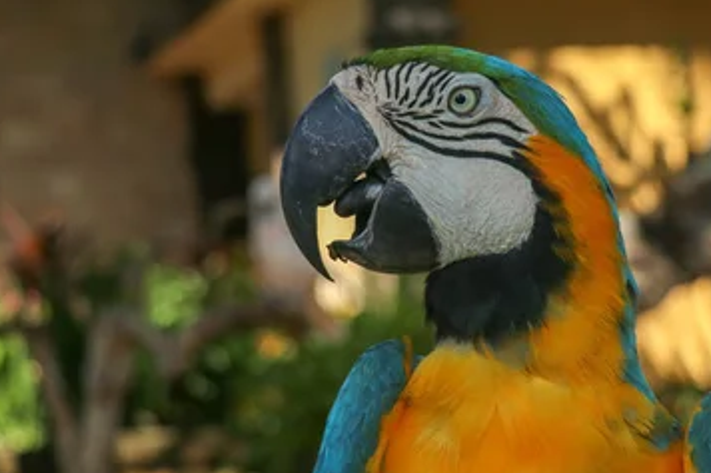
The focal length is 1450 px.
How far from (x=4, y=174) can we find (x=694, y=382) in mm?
4699

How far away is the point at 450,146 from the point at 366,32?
12.7 feet

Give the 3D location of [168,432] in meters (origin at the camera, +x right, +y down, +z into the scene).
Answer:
(-0.70, 0.73, 5.48)

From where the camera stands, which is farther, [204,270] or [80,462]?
[204,270]

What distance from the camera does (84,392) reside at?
4.43 metres

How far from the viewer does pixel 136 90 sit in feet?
29.0

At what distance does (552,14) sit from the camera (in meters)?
5.61

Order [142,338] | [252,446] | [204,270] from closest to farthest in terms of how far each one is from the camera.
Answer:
[142,338]
[252,446]
[204,270]

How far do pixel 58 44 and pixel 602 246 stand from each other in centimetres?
754

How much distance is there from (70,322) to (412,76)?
3798 millimetres

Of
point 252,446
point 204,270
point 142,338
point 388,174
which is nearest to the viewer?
point 388,174

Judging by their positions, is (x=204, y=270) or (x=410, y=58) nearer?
(x=410, y=58)

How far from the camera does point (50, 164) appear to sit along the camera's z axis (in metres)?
8.65

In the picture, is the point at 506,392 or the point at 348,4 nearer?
the point at 506,392

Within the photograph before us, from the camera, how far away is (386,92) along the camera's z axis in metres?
1.47

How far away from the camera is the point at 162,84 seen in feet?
29.1

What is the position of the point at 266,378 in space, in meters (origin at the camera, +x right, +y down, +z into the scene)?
(-0.29, 0.47, 4.83)

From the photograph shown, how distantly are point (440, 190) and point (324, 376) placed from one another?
3167mm

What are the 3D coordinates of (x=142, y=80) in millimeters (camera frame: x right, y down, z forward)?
(-1299, -952, 8856)

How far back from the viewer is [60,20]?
8729 mm

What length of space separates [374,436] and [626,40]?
4.33 m

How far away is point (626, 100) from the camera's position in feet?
18.5

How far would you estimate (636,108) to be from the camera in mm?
5656
